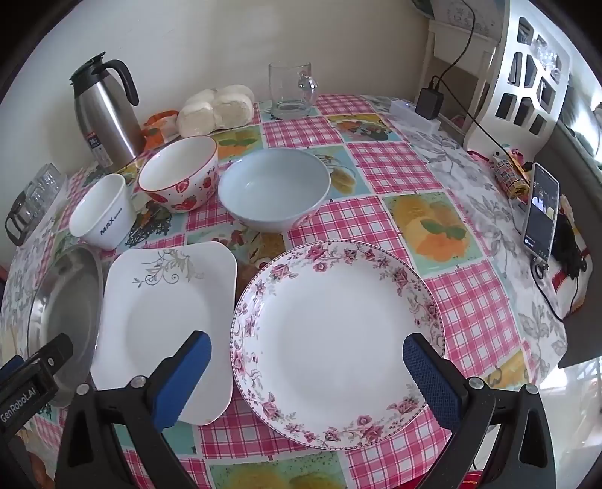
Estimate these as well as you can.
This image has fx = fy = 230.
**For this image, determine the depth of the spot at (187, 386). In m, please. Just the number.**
0.077

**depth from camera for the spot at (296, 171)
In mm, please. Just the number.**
250

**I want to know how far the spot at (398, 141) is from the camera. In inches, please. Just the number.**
13.9

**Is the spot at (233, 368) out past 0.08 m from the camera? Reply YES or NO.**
YES

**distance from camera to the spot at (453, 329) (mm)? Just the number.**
196

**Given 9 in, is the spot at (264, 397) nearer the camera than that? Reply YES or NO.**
YES

